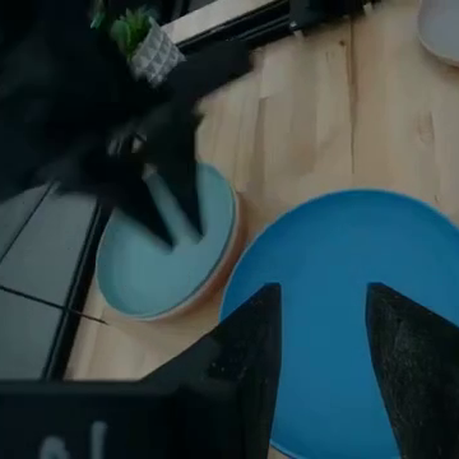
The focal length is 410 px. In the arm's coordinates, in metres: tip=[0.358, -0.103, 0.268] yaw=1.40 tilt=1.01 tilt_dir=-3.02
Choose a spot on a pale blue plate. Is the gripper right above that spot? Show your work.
Pale blue plate: pixel (157, 260)
Where the gripper would land: (451, 439)
Error right in the picture ≈ -0.270 m
Error up in the picture ≈ 0.188 m
Picture right, in the arm's axes = (cos(yaw), sin(yaw)) = (cos(1.40), sin(1.40)) = (0.170, 0.985)
Picture up, in the arm's axes = (-sin(yaw), cos(yaw)) = (-0.985, 0.170)
Move = error right × picture right + error up × picture up = -0.270 × (0.170, 0.985) + 0.188 × (-0.985, 0.170) = (-0.231, -0.234) m
Goal = tip + move = (0.358, -0.103) + (-0.231, -0.234) = (0.127, -0.337) m
Length of the move = √((-0.231)² + (-0.234)²) = 0.329 m
Lined up (within 0.02 m)? 0.329 ≥ 0.02, so no
